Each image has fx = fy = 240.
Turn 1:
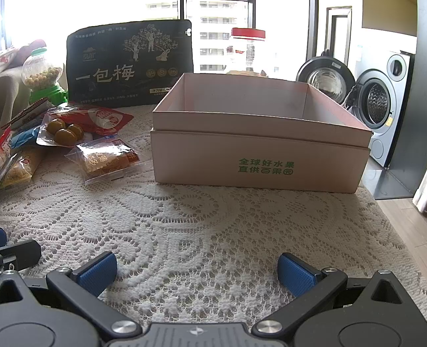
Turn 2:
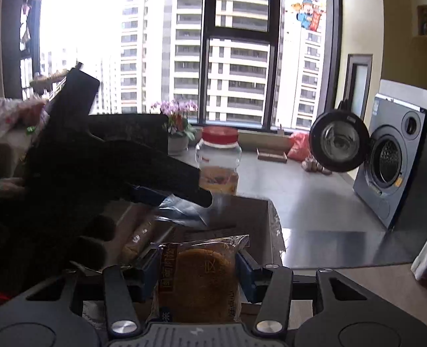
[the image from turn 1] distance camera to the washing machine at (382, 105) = 139.9cm
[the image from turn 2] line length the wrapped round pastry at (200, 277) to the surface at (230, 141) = 31.0cm
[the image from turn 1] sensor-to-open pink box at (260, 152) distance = 20.3cm
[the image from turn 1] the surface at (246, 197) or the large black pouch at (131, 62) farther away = the large black pouch at (131, 62)
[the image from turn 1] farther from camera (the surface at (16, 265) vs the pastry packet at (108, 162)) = the pastry packet at (108, 162)
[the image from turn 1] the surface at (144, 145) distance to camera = 29.3cm
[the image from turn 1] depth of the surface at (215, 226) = 17.9cm
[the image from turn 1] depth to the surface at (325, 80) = 175.6cm
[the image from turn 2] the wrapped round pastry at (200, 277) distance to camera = 12.2cm
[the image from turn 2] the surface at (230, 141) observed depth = 41.0cm
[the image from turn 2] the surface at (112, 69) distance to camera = 236.2cm
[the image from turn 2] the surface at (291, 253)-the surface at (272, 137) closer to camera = the surface at (291, 253)
